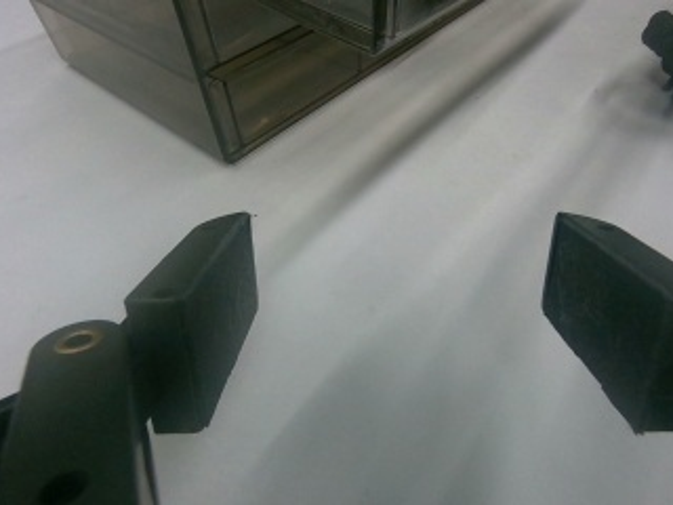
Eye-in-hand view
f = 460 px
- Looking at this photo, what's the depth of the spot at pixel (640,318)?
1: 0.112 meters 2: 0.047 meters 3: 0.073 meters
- 3: 0.073 meters
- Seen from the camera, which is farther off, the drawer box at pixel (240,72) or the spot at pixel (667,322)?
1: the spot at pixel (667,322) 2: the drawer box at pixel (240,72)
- 2: the drawer box at pixel (240,72)
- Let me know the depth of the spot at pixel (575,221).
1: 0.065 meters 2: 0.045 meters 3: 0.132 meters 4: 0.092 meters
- 4: 0.092 meters
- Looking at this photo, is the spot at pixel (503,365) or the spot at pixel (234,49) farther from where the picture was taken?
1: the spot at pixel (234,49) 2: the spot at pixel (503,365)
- 1: the spot at pixel (234,49)
